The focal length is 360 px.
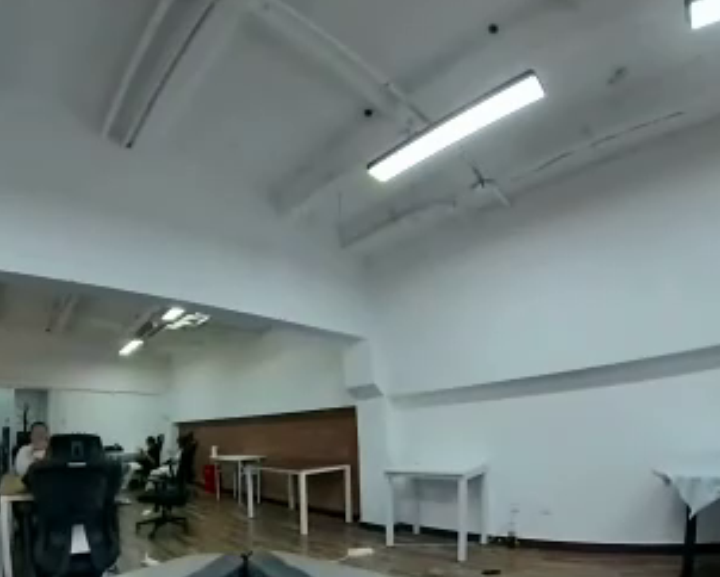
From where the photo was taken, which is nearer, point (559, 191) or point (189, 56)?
point (189, 56)

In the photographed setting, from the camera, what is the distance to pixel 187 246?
2892 millimetres

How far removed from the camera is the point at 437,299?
161.80 inches

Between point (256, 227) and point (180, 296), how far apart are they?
120.2 centimetres

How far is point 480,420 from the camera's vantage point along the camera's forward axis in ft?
11.857

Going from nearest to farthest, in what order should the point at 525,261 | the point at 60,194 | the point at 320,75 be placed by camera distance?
1. the point at 60,194
2. the point at 320,75
3. the point at 525,261

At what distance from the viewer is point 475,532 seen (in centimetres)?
333.4

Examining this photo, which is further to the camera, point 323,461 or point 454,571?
point 323,461

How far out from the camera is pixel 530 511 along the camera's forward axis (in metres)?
3.092

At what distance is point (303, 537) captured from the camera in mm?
3423

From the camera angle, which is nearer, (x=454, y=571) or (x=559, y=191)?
(x=454, y=571)

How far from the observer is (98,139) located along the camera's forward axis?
2.563 m

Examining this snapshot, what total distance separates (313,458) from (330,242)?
3.050 m

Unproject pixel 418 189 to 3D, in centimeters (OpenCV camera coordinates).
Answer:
(62.7, -104.1, 402.9)

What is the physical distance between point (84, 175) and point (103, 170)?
176mm

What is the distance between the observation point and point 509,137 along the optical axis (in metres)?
3.437

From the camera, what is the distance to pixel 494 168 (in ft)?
12.002

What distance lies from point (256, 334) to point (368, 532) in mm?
3758

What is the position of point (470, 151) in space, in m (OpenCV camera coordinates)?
(1.070, -1.302, 3.591)

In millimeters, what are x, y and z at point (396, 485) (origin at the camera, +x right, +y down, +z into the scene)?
(539, 2264, 3958)

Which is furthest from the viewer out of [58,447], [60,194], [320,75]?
[320,75]

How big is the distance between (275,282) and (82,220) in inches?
72.42

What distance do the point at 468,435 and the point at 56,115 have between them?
487.8 cm
